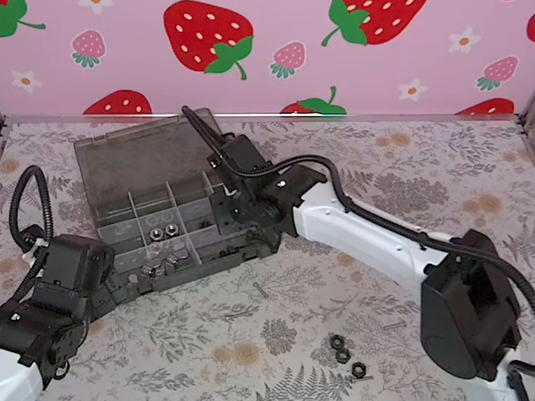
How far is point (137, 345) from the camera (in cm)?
91.4
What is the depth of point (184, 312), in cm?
95.2
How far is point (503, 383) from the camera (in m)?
0.581
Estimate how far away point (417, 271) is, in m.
0.555
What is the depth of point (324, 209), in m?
0.642
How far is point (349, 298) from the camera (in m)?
0.965
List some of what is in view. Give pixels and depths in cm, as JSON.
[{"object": "silver wing nut", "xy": [154, 271], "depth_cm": 98.2}]
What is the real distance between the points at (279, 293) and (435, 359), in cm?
41.1
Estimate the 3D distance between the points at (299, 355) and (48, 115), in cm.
77.0
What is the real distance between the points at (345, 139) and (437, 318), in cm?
70.4
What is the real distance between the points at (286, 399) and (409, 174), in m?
0.525
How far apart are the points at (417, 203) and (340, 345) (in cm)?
33.8
